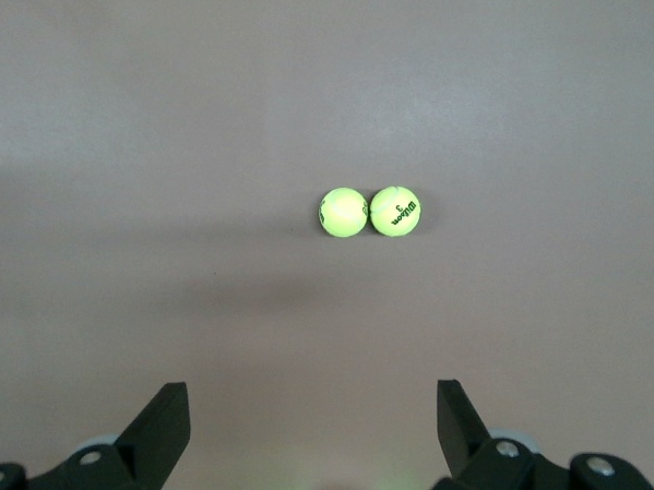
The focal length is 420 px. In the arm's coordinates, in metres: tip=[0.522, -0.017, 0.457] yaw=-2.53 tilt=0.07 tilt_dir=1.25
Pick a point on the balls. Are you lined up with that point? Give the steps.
Balls: at (344, 213)
Spot straight below the gripper: (346, 231)
Gap right in the picture ≈ -0.003 m
Gap up in the picture ≈ 0.025 m
Picture right, in the arm's axes = (cos(yaw), sin(yaw)) = (cos(-2.53), sin(-2.53)) = (-0.819, -0.574)
Picture up, in the arm's axes = (-sin(yaw), cos(yaw)) = (0.574, -0.819)
Move = gap right * picture right + gap up * picture up = -0.003 * (-0.819, -0.574) + 0.025 * (0.574, -0.819) = (0.017, -0.019) m
New position = tip + move = (0.522, -0.017) + (0.017, -0.019) = (0.539, -0.036) m
Length of the move = sqrt(0.017^2 + (-0.019)^2) = 0.025 m
Lined up (within 0.02 m)? 0.025 >= 0.02, so no
